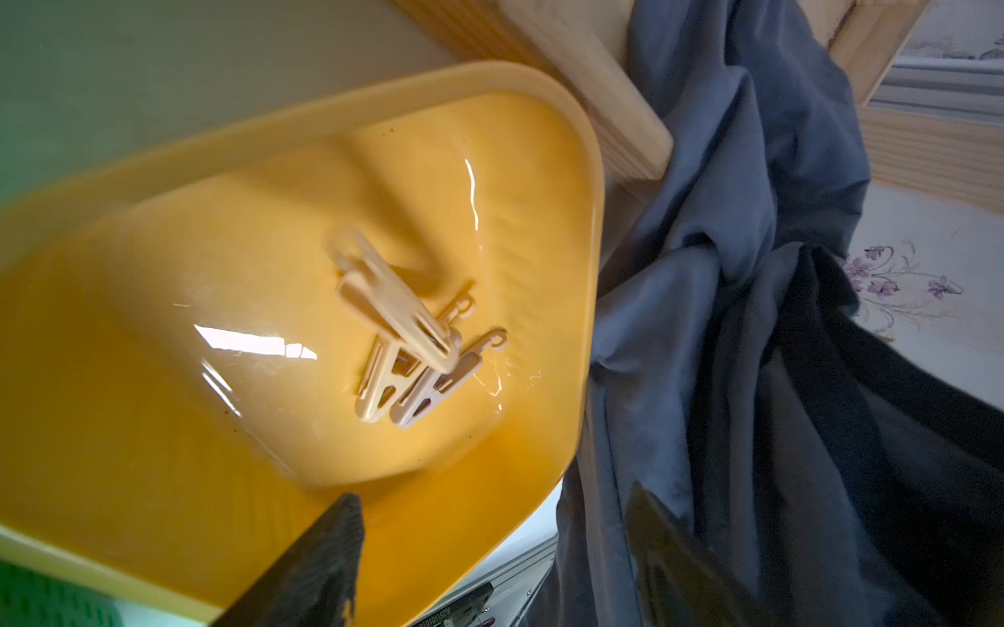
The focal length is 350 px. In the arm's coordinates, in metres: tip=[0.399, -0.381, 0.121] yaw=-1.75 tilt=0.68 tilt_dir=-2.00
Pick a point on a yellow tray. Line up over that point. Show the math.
Yellow tray: pixel (151, 506)
Spot straight below the gripper: (367, 330)
Offset right in the image ≈ -0.075 m
Offset up in the image ≈ -0.002 m
Image right, in the arm's axes = (cos(yaw), sin(yaw)) = (cos(-1.75), sin(-1.75)) = (-0.178, -0.984)
Image up, in the arm's axes = (-sin(yaw), cos(yaw)) = (0.984, -0.178)
Move = offset right * image right + offset up * image up = -0.075 * (-0.178, -0.984) + (-0.002) * (0.984, -0.178) = (0.011, 0.074) m
Target = tip + move = (0.399, -0.381) + (0.011, 0.074) = (0.410, -0.307) m
Distance to move = sqrt(0.011^2 + 0.074^2) = 0.075 m
Lined up already (within 0.02 m)? 0.075 >= 0.02, so no
